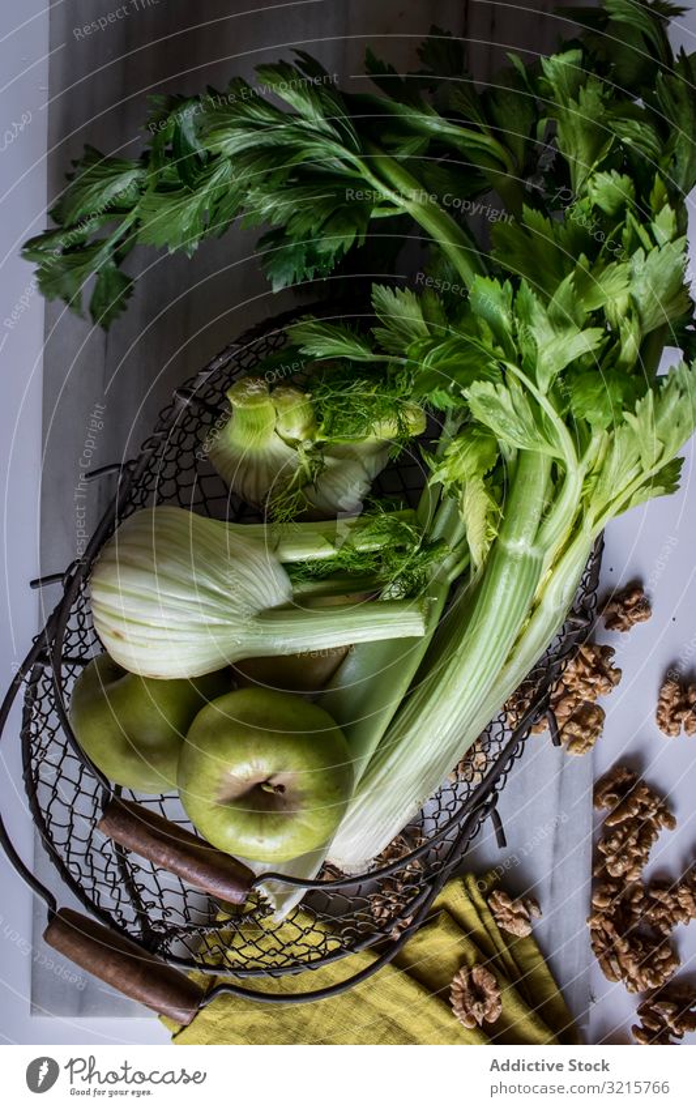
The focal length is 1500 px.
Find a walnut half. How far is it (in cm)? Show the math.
Location: (475, 997)
Opposite edges: (468, 967), (481, 1026)
Apparent size = sqrt((481 - 468)^2 + (1026 - 967)^2) = 60 px
Actual size: about 3.1 cm
Depth = focal length * actual size / apparent size = 1500 * 3.1 / 60 = 77.5 cm
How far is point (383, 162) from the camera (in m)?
0.66
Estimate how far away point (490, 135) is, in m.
0.67
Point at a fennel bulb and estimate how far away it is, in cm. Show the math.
Location: (216, 598)
Opposite edges: (90, 583), (422, 625)
Apparent size = sqrt((422 - 90)^2 + (625 - 583)^2) = 335 px
Actual size: about 15.0 cm
Depth = focal length * actual size / apparent size = 1500 * 15.0 / 335 = 67.2 cm
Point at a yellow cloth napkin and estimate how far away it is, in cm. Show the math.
Location: (401, 992)
Opposite edges: (166, 1023), (546, 968)
Apparent size = sqrt((546 - 166)^2 + (1023 - 968)^2) = 384 px
Actual size: about 20.0 cm
Depth = focal length * actual size / apparent size = 1500 * 20.0 / 384 = 78.1 cm
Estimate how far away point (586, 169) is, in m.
0.63
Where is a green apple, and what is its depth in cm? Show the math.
Location: (265, 775)
Opposite edges: (196, 717), (333, 831)
Apparent size = sqrt((333 - 196)^2 + (831 - 717)^2) = 178 px
Actual size: about 7.8 cm
Depth = focal length * actual size / apparent size = 1500 * 7.8 / 178 = 65.7 cm
